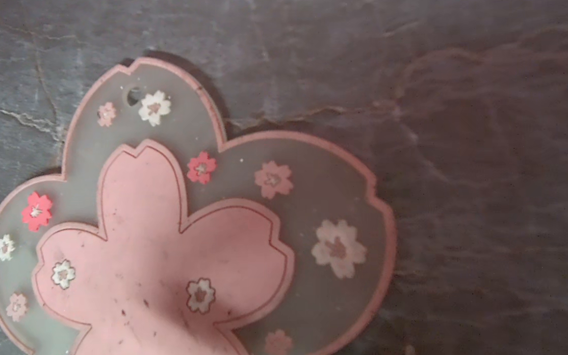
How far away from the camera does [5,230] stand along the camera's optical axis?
4.84 inches

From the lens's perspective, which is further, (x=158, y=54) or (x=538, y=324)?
(x=158, y=54)

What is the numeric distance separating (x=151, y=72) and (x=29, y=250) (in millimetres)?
84

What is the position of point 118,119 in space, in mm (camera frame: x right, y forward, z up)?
(-63, 120, 21)

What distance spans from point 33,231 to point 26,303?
2.7 cm

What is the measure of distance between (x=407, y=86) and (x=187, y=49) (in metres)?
0.072

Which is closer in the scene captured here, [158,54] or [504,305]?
[504,305]

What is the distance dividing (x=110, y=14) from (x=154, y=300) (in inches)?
4.07

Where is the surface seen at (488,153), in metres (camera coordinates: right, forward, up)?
(0.051, 0.104, 0.006)

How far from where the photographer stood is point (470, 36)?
10.8 centimetres

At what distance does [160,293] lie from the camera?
110 millimetres

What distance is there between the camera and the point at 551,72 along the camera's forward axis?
104mm

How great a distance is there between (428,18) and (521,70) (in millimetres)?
26

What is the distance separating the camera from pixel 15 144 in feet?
0.414

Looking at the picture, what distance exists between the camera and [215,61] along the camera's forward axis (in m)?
0.117

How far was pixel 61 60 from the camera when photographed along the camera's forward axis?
12.7 cm

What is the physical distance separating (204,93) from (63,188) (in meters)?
0.067

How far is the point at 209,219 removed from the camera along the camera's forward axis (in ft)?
0.363

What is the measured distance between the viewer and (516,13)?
0.350 feet

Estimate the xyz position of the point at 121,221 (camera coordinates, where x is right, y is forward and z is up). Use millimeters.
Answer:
(-59, 115, -15)
